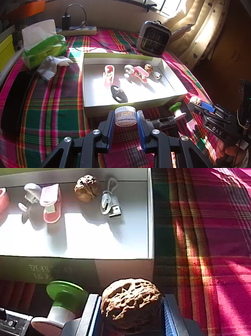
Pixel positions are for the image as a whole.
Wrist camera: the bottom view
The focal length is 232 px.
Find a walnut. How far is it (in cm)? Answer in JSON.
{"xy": [131, 305], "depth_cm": 10.2}
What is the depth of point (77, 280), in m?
0.16
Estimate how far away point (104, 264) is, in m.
0.15
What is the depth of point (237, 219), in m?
0.22
